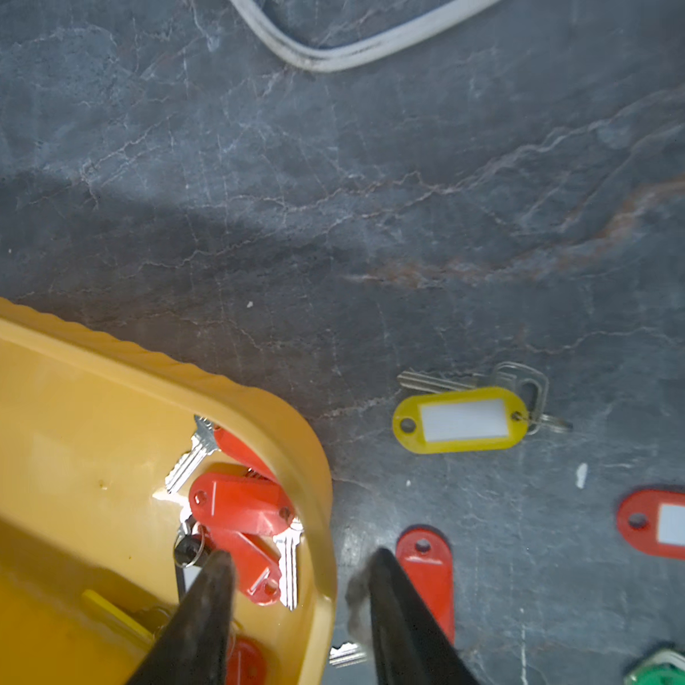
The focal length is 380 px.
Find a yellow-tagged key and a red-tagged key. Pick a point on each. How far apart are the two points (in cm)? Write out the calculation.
Yellow-tagged key: at (462, 419), depth ~ 14.8 cm
Red-tagged key: at (234, 503), depth ~ 16.6 cm
Offset across the image ~ 9.8 cm
Depth offset = 16.6 - 14.8 = 1.8 cm
Straight-line distance = sqrt(offset across the image**2 + depth offset**2) = sqrt(9.8**2 + 1.8**2) = 10.0 cm
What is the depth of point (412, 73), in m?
0.148
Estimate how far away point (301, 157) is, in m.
0.160
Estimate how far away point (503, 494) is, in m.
0.150
